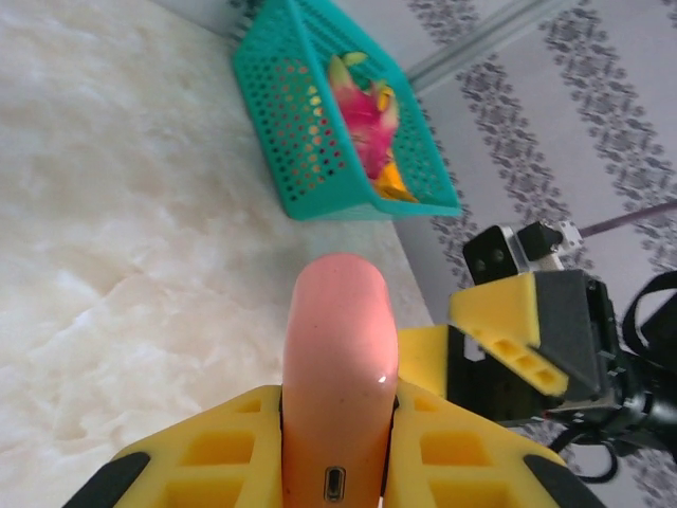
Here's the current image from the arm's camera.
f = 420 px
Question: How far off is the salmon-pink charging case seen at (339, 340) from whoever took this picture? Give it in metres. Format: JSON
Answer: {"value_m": 0.070}

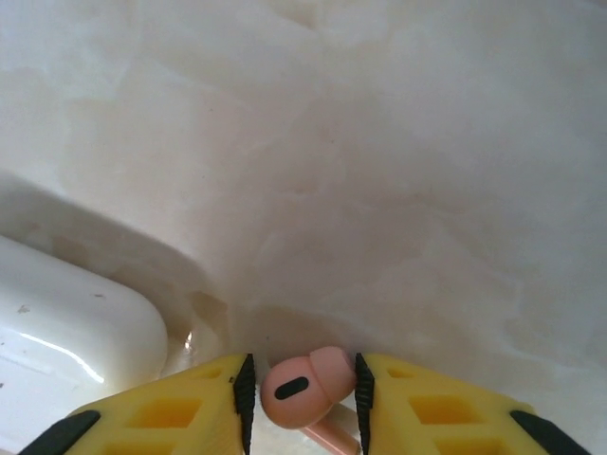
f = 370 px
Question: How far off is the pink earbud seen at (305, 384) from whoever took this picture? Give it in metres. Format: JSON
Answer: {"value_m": 0.086}

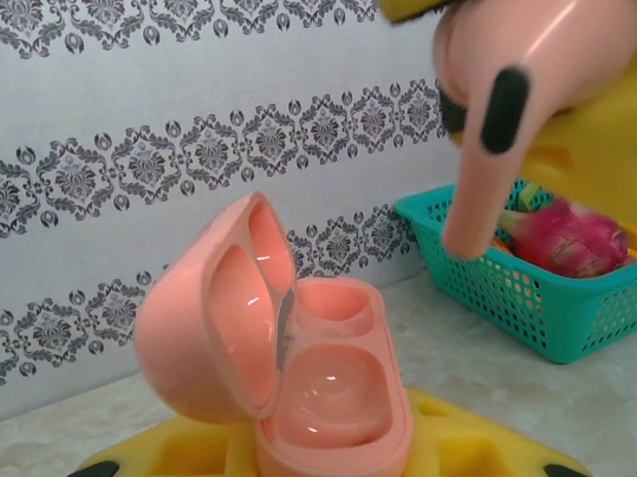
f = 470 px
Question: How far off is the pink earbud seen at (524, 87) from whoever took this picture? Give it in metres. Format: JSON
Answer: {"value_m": 0.049}

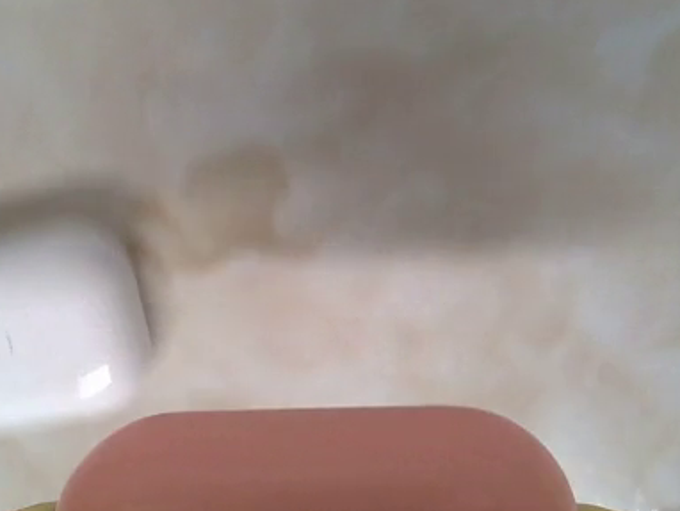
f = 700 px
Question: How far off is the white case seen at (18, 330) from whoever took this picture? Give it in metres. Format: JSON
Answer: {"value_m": 0.149}

